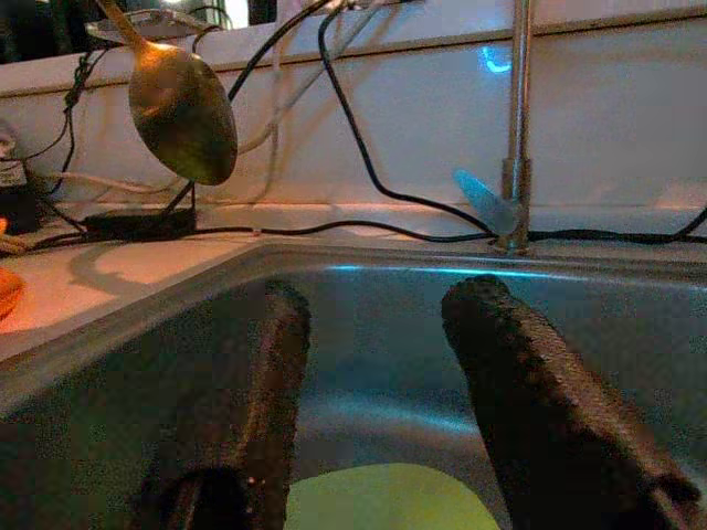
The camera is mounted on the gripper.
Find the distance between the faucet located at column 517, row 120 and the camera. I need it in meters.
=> 0.373
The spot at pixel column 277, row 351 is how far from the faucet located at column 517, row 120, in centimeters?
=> 35.9
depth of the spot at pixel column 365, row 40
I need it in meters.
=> 0.427
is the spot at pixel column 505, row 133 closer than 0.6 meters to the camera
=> Yes.
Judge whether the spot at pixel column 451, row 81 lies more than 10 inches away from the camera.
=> Yes.
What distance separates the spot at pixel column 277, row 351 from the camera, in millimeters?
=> 75
